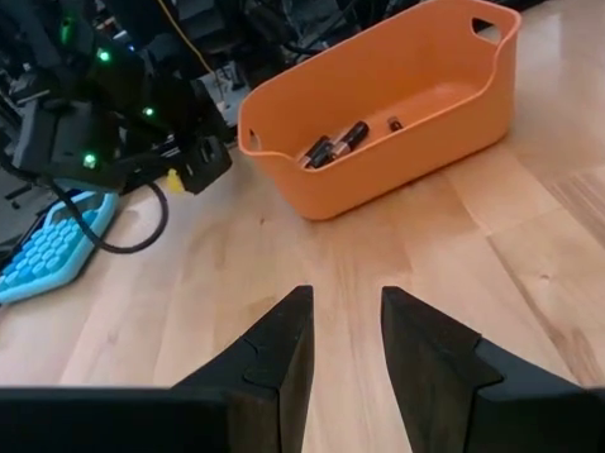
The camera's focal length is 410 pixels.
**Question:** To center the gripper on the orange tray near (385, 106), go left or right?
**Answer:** right

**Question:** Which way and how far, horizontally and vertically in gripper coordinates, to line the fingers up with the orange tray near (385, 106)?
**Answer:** right 0.053 m, then up 0.033 m

